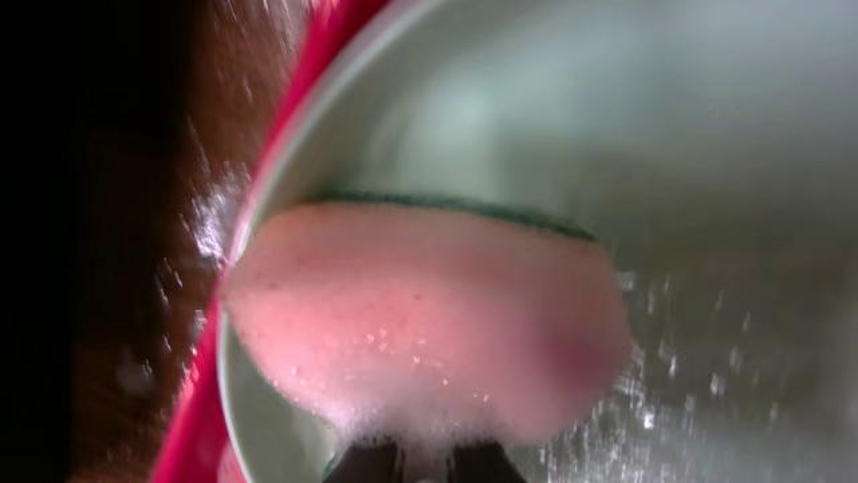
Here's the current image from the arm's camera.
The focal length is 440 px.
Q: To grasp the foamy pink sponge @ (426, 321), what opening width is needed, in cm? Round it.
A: approximately 4 cm
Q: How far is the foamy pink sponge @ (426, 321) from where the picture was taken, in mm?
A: approximately 69 mm
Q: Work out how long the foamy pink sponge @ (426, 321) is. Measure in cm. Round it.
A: approximately 7 cm
